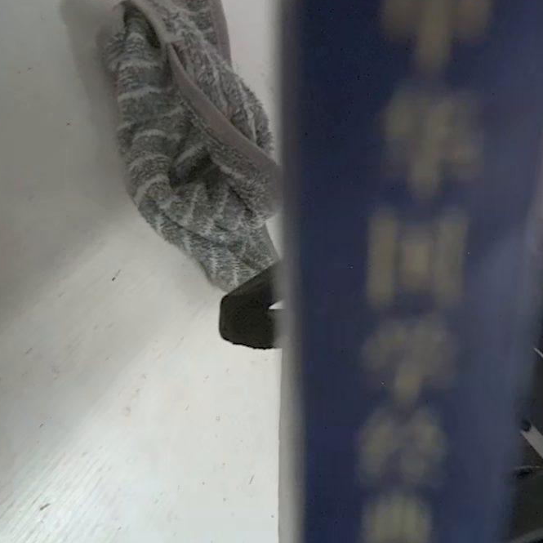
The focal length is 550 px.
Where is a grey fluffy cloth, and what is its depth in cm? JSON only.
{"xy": [203, 179], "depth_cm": 29.0}
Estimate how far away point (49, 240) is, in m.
0.23
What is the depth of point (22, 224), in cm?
22.7
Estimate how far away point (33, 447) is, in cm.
21.4
